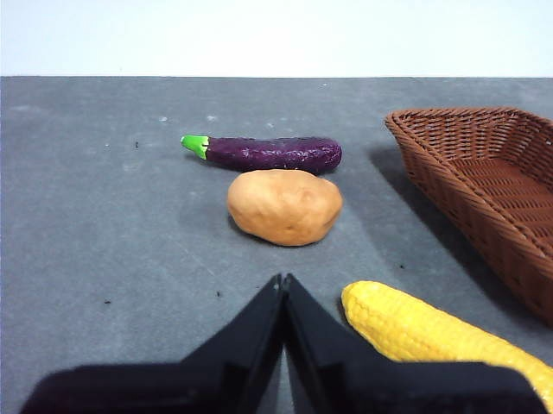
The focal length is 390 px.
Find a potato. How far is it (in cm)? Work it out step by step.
Pixel: (289, 207)
Edges: (228, 207), (340, 207)
Apparent size = 340 - 228 = 112 px
Actual size ~ 9.1 cm
Distance = focal length * actual size / apparent size = 390 * 9.1 / 112 = 31.7 cm
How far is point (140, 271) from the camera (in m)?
0.290
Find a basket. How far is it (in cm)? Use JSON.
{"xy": [480, 161], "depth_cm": 46.9}
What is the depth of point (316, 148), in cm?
41.6
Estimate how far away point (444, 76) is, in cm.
84.5
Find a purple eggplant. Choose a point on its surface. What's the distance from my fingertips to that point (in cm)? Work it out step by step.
Where the fingertips would meet: pixel (286, 301), depth ~ 12.3 cm
Purple eggplant: pixel (312, 154), depth ~ 41.4 cm
Ahead = object depth - fingertip depth = 41.4 - 12.3 = 29.1 cm
Right of the fingertips ~ 3.0 cm
Down from the fingertips ~ -8.6 cm
Straight-line distance = sqrt(ahead**2 + right**2 + down**2) = sqrt(29.1**2 + 3.0**2 + (-8.6)**2) = 30.5 cm
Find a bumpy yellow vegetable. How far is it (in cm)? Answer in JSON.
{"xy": [406, 328], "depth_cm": 22.3}
